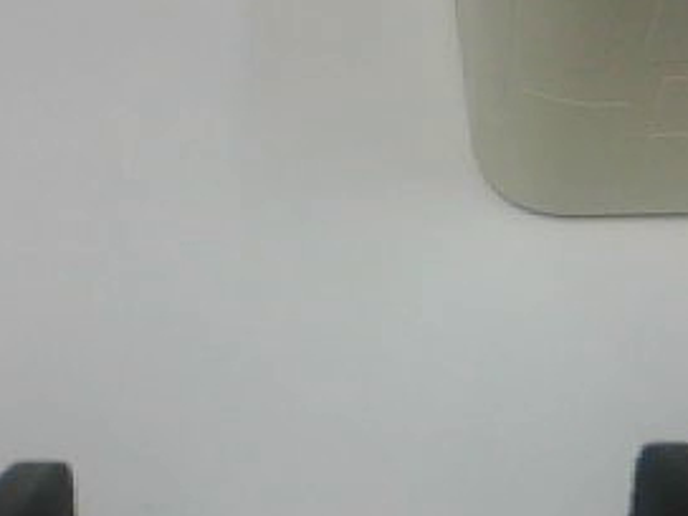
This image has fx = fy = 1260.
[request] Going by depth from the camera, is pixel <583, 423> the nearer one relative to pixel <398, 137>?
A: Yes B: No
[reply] A
